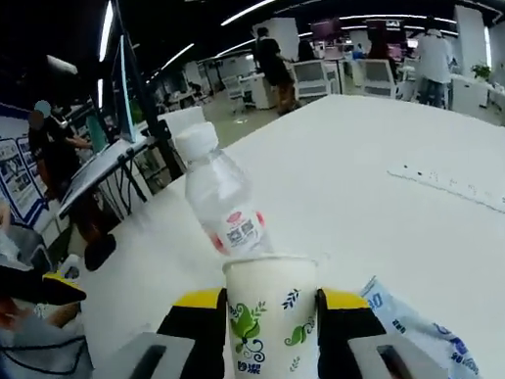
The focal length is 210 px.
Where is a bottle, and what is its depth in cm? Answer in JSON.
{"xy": [217, 191], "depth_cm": 15.5}
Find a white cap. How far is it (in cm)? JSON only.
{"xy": [196, 141], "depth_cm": 13.7}
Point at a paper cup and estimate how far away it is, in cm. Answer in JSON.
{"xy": [272, 288], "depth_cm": 10.3}
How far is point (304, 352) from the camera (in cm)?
9.1
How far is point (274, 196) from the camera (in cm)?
35.1
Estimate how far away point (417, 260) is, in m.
0.19
